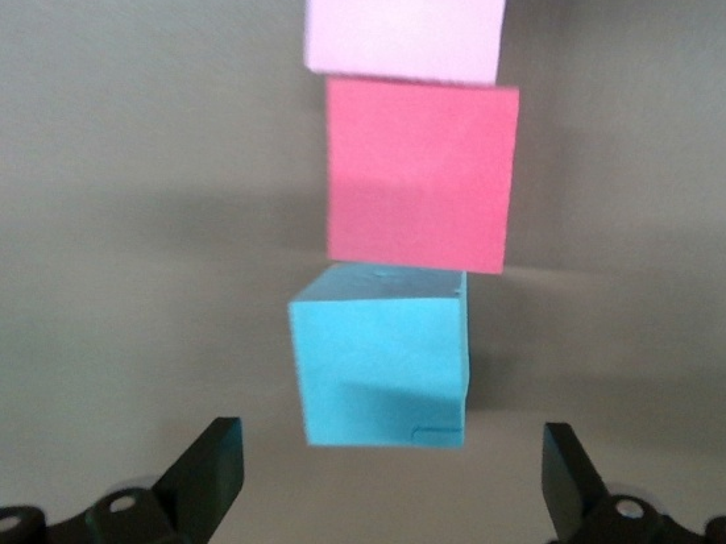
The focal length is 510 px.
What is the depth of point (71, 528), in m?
0.103
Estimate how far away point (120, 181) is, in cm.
23.3
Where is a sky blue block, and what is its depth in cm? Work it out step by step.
Position in the image: (378, 331)
Edges: (295, 354), (467, 354)
Size in pixels = 467 - 295 = 172 px
Actual size: about 5.9 cm
Depth = focal length * actual size / size in pixels = 510 * 5.9 / 172 = 17.5 cm
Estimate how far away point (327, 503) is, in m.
0.273
